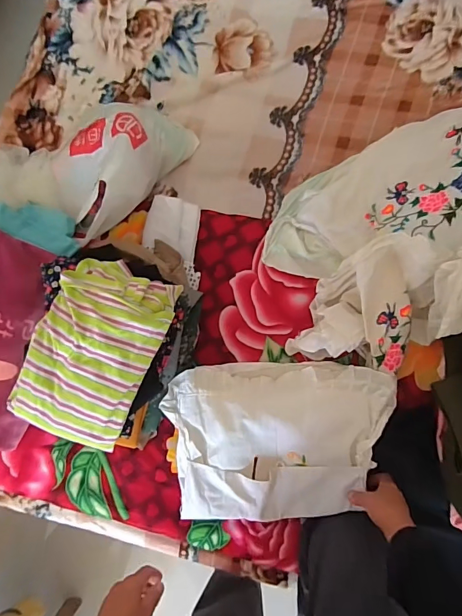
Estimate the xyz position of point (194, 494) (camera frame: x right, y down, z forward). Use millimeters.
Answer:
(-64, 326, 686)

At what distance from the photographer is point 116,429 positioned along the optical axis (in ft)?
1.87

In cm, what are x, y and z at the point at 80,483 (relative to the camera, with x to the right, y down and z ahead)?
(-28.4, 33.1, 73.9)

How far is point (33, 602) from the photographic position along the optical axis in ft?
3.53

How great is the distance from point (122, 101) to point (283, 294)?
57.0 cm

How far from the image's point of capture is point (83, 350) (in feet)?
1.81

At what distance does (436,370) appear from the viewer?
70.7cm

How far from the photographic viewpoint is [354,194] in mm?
776

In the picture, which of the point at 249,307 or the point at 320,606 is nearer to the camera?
the point at 320,606

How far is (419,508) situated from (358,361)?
25.9 centimetres

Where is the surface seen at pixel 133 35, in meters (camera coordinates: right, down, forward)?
(-0.224, -0.625, 0.889)

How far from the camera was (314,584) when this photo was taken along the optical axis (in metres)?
0.61

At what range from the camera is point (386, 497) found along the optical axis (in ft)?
1.90

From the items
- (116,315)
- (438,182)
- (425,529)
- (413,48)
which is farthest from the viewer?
(413,48)

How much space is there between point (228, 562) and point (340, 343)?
0.49 meters

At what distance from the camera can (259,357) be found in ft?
2.37

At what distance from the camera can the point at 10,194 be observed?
0.73 m

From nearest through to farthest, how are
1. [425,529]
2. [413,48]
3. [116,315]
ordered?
[116,315] < [425,529] < [413,48]

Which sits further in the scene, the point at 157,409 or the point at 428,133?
the point at 428,133

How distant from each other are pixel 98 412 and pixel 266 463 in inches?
12.25

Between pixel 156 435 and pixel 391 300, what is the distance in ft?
1.57

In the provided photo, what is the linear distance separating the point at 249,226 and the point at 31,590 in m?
1.39

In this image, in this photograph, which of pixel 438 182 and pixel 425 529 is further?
pixel 438 182
